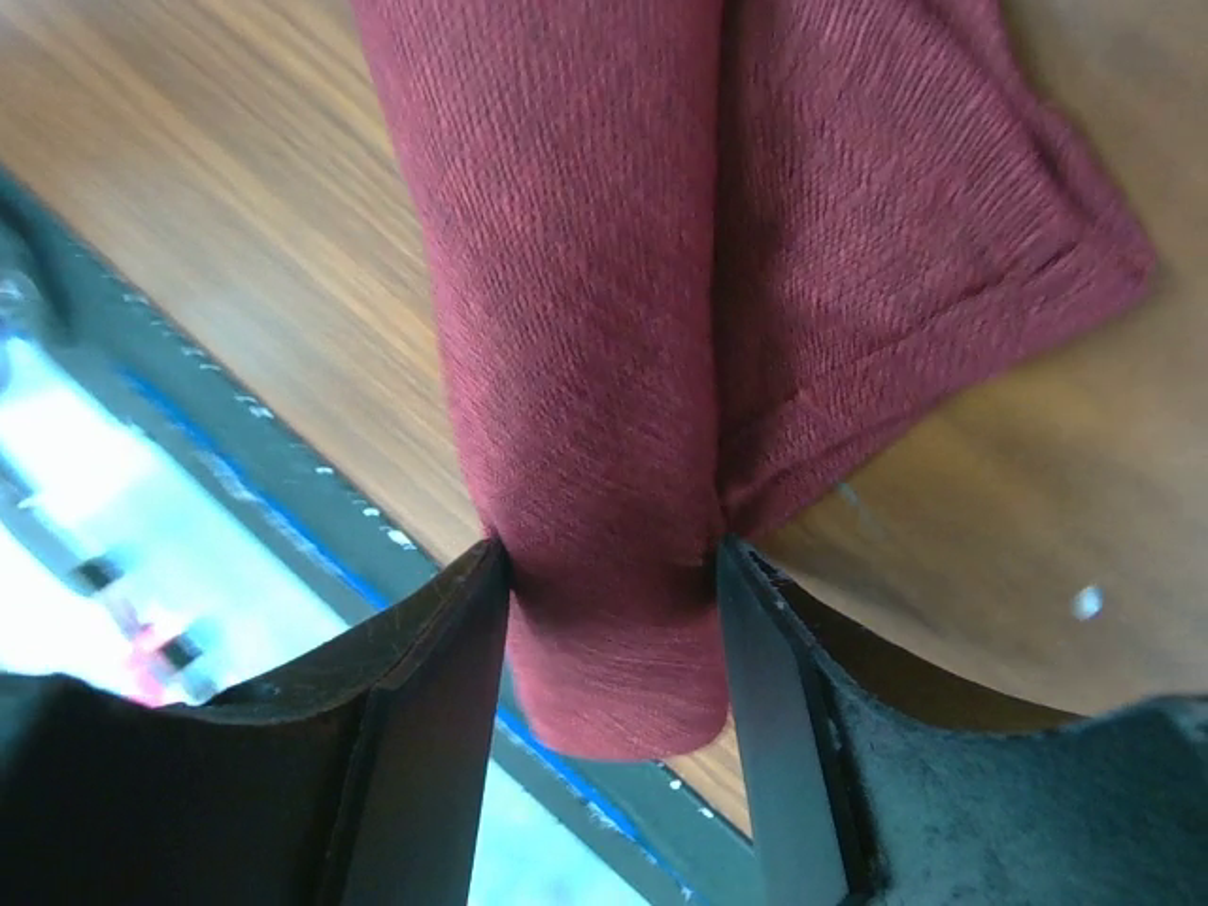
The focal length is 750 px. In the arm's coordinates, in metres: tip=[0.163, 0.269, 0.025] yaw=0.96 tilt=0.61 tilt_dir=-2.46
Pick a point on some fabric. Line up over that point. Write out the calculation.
Fabric: at (737, 231)
Going straight down, the gripper lands at: (612, 554)
Gap right in the picture ≈ 0.012 m
Gap up in the picture ≈ 0.065 m
Picture right, in the arm's axes = (cos(yaw), sin(yaw)) = (cos(0.96), sin(0.96)) = (0.574, 0.819)
Picture up, in the arm's axes = (-sin(yaw), cos(yaw)) = (-0.819, 0.574)
Move = gap right * picture right + gap up * picture up = 0.012 * (0.574, 0.819) + 0.065 * (-0.819, 0.574) = (-0.046, 0.047) m
Target = tip + move = (0.163, 0.269) + (-0.046, 0.047) = (0.117, 0.316) m
Length of the move = sqrt((-0.046)^2 + 0.047^2) = 0.066 m
Lined up to begin with (within 0.02 m)? 0.066 >= 0.02, so no
